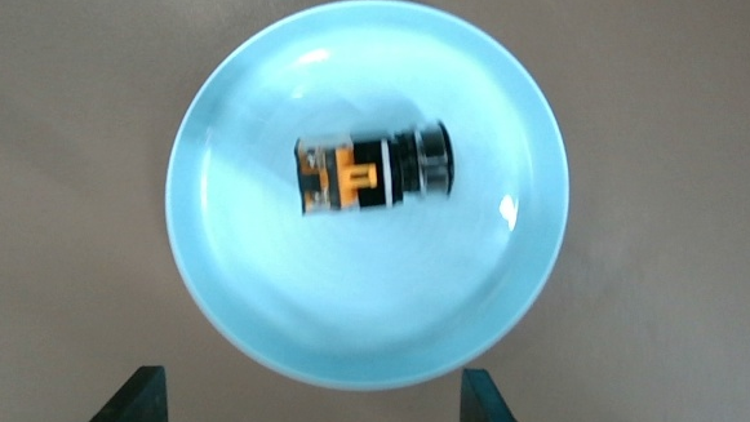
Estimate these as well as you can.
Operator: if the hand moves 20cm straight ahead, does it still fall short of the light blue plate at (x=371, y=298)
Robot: no
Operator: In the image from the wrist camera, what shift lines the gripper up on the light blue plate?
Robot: right: 2.4cm; up: 0.7cm
